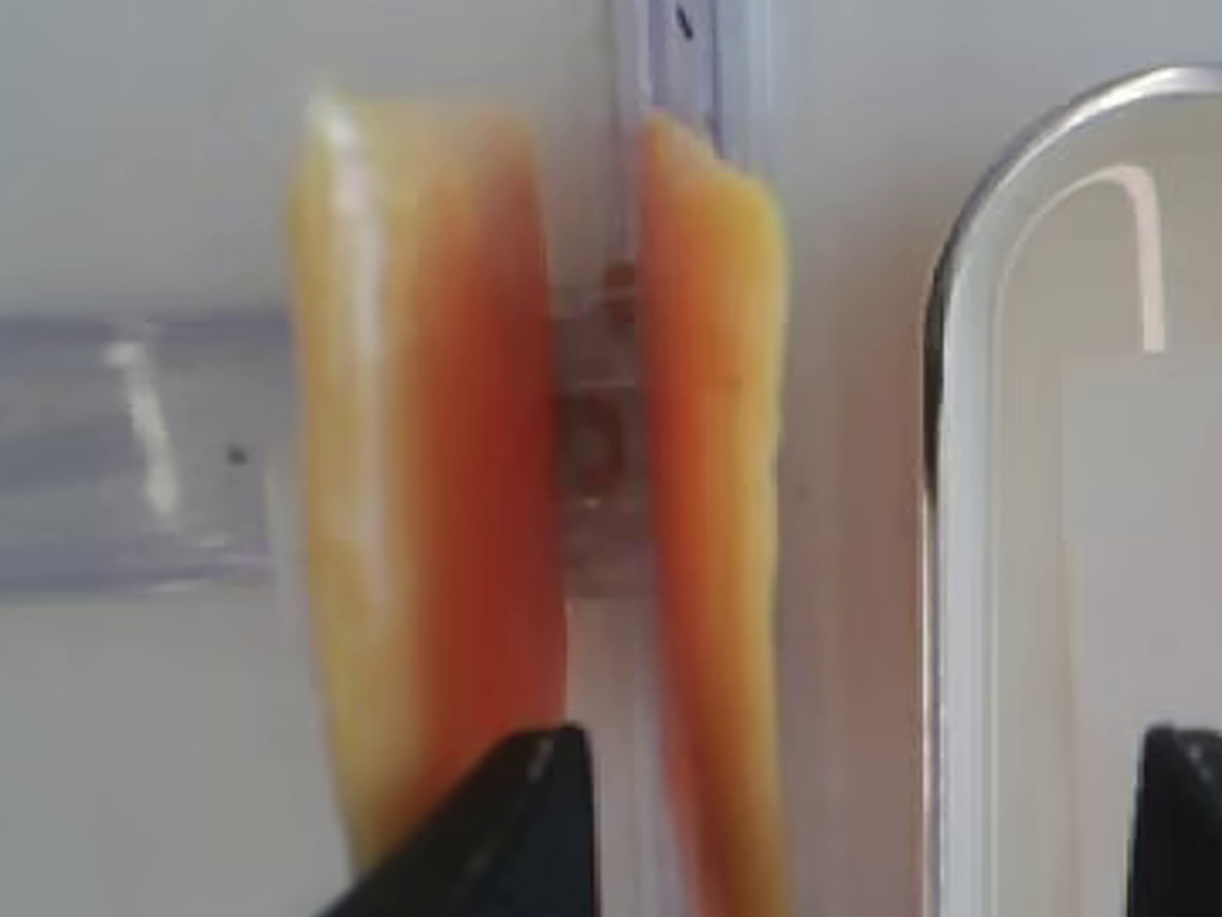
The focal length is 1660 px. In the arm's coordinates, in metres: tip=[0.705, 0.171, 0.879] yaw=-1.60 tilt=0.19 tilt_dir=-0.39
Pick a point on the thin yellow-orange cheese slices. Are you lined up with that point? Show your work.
Thin yellow-orange cheese slices: pixel (717, 687)
Spot straight below the gripper: (806, 492)
Offset right in the image ≈ -0.011 m
Offset up in the image ≈ 0.009 m (measured in the arm's xy plane; from this camera angle, the point appears below the landing spot)
Image right, in the arm's axes = (cos(yaw), sin(yaw)) = (cos(-1.60), sin(-1.60)) = (-0.029, -1.000)
Image up, in the arm's axes = (-sin(yaw), cos(yaw)) = (1.000, -0.029)
Move = offset right × image right + offset up × image up = -0.011 × (-0.029, -1.000) + 0.009 × (1.000, -0.029) = (0.009, 0.011) m
Target = tip + move = (0.705, 0.171) + (0.009, 0.011) = (0.714, 0.182) m
Length of the move = √(0.009² + 0.011²) = 0.014 m
Lined up (within 0.02 m)? 0.014 < 0.02, so yes
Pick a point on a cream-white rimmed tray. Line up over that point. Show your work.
Cream-white rimmed tray: pixel (938, 687)
Spot straight below the gripper: (806, 492)
Offset right in the image ≈ 0.017 m
Offset up in the image ≈ -0.026 m
Image right, in the arm's axes = (cos(yaw), sin(yaw)) = (cos(-1.60), sin(-1.60)) = (-0.029, -1.000)
Image up, in the arm's axes = (-sin(yaw), cos(yaw)) = (1.000, -0.029)
Move = offset right × image right + offset up × image up = 0.017 × (-0.029, -1.000) + (-0.026) × (1.000, -0.029) = (-0.026, -0.016) m
Target = tip + move = (0.705, 0.171) + (-0.026, -0.016) = (0.679, 0.155) m
Length of the move = √((-0.026)² + (-0.016)²) = 0.031 m
Lined up before moving (within 0.02 m)? 0.031 ≥ 0.02, so no
